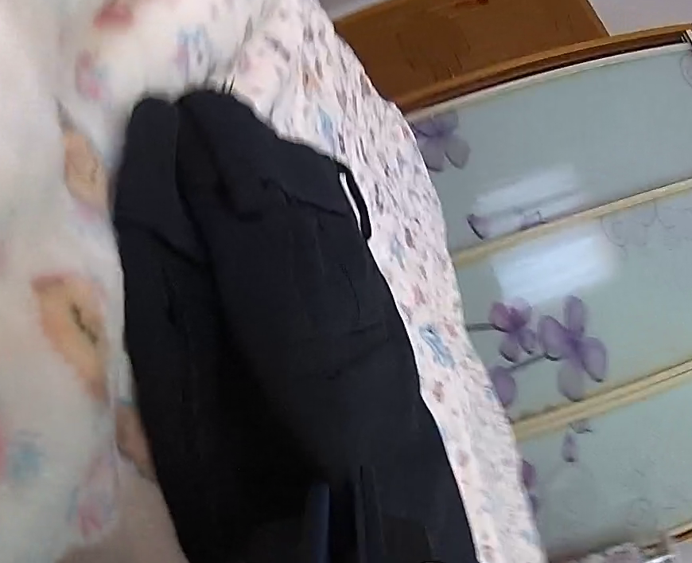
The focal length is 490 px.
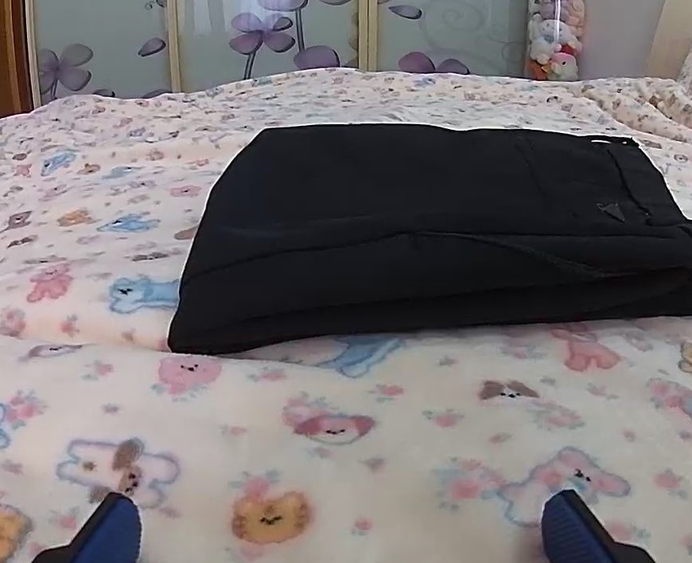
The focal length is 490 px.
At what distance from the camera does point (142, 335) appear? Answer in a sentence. I'd say 21.2 centimetres.
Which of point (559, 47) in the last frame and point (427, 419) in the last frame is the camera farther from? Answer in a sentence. Point (559, 47) in the last frame is the farther one.
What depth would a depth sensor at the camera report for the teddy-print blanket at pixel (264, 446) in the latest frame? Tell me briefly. Roughly 14.9 centimetres.
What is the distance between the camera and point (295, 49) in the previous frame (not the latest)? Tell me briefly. Roughly 29.5 centimetres from the viewpoint.
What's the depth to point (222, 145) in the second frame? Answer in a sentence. It's 51.9 centimetres away.
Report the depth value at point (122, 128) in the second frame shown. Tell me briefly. 73.1 centimetres, roughly.
